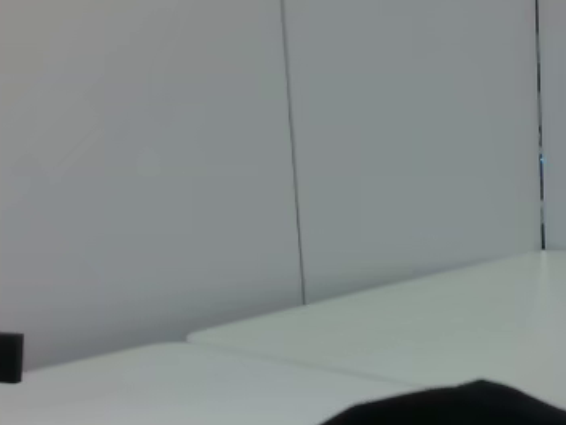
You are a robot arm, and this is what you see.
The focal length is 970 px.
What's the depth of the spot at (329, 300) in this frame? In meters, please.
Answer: 1.041 m.
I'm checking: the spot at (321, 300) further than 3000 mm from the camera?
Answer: No.
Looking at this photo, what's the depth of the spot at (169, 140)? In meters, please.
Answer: 0.975 m.
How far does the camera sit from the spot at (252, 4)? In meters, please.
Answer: 1.022 m.
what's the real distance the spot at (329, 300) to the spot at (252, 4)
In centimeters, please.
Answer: 32.2 cm.
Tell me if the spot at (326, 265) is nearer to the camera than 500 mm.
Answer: No.
